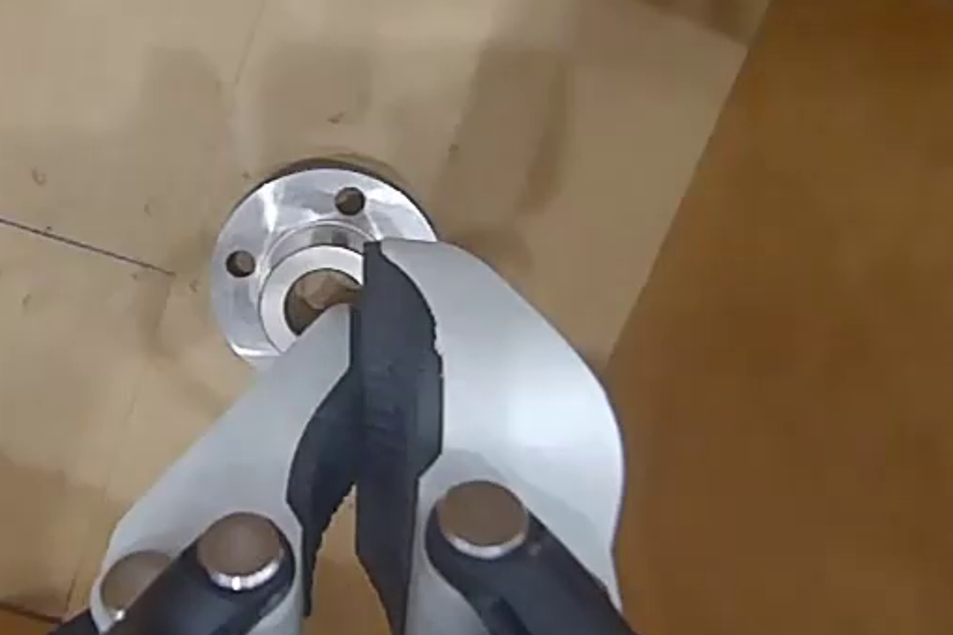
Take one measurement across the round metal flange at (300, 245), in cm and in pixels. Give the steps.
Real span ≈ 5.1 cm
Edges: (213, 311), (388, 181)
Apparent span = √((388 - 213)² + (311 - 181)²) = 218 px
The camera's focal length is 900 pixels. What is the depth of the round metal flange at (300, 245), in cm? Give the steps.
Depth = focal length × real span / apparent span = 900 × 5.1 / 218 = 21.1 cm
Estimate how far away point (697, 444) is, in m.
0.18
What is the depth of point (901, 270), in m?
0.14
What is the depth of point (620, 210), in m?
0.22
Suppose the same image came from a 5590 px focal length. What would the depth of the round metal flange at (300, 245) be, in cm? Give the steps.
Depth = focal length × real span / apparent span = 5590 × 5.1 / 218 = 130.8 cm
